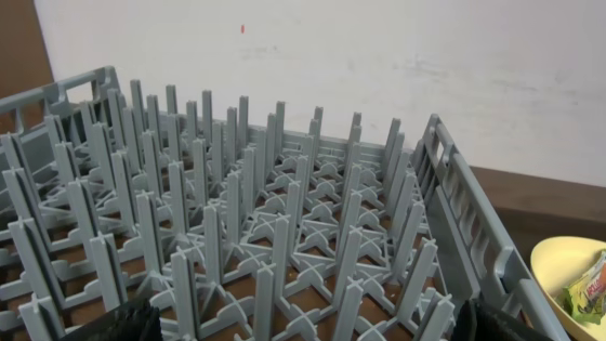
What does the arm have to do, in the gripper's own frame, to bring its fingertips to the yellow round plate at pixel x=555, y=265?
Move 271 mm right, 160 mm down and 233 mm forward.
